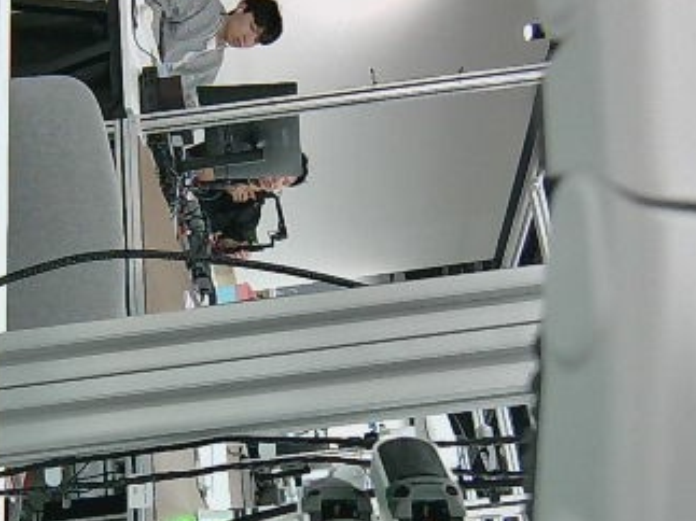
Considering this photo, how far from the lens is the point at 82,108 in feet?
4.99

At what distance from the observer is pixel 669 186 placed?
0.268 ft

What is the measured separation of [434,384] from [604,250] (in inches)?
15.50

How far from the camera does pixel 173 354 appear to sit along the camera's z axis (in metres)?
0.47

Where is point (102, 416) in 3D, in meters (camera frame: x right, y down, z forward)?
(-0.115, 0.073, 0.456)

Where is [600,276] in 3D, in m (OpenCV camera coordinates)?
(0.018, 0.001, 0.076)

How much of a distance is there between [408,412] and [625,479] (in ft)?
1.31

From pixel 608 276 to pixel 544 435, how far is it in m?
0.01

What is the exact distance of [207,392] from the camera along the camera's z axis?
46.1 cm

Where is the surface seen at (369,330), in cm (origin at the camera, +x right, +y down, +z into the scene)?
(1.0, 3.3, 47.3)

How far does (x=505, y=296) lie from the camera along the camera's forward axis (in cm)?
48.0

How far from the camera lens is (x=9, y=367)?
0.46m

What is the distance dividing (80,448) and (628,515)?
1.369ft

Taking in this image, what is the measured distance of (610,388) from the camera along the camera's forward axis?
0.07m

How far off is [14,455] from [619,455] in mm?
426

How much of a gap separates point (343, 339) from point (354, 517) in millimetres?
223

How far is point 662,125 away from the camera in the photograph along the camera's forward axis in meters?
0.09

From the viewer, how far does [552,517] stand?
74 millimetres
